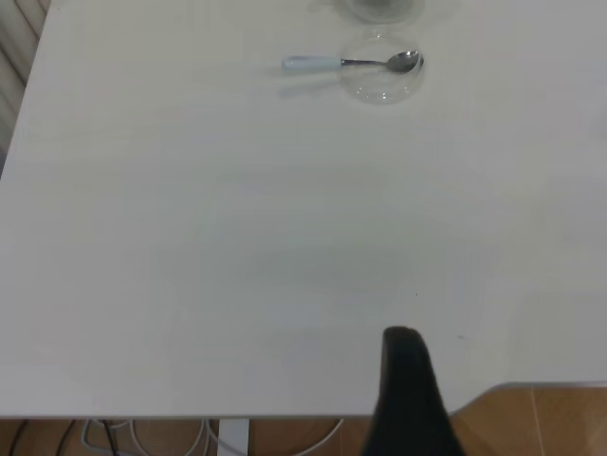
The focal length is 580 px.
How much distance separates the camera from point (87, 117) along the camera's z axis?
570 mm

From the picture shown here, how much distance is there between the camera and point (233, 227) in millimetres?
514

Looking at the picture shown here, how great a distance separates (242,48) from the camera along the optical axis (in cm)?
60.3

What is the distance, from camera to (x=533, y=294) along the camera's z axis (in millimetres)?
478

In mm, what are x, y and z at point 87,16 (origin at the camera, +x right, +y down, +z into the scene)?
(-237, -233, 627)

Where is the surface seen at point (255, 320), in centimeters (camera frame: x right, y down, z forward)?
(-4.5, 7.0, 47.5)

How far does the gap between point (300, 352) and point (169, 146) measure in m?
0.236

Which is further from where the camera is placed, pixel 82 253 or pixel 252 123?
pixel 252 123

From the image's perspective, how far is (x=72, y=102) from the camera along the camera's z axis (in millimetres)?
579

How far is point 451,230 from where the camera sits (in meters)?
0.506

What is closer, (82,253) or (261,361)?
(261,361)

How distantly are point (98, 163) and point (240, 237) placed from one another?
0.518ft

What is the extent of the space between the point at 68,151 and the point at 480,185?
384 millimetres

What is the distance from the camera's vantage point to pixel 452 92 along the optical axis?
0.571m

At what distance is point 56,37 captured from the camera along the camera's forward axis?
61.5 cm

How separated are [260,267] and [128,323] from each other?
0.116 meters

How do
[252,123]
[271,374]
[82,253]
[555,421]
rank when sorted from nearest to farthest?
[271,374] < [82,253] < [252,123] < [555,421]

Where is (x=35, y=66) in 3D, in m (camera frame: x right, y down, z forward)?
(-0.281, -0.172, 0.600)

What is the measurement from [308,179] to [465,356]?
0.206 meters

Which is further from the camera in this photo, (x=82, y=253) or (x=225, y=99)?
(x=225, y=99)

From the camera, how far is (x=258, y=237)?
509mm

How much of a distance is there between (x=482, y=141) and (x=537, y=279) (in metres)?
0.142

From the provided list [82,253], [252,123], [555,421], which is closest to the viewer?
[82,253]
